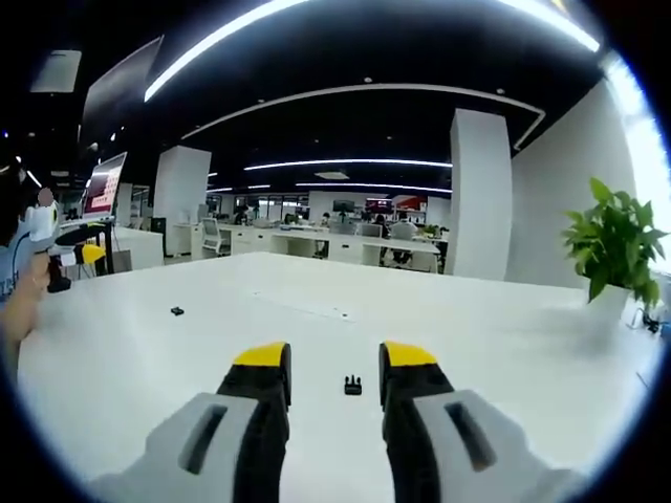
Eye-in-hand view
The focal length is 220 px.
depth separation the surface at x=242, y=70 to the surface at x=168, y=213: 197 cm
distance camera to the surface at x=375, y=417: 18 cm
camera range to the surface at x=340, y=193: 450 cm
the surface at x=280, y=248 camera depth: 299 cm
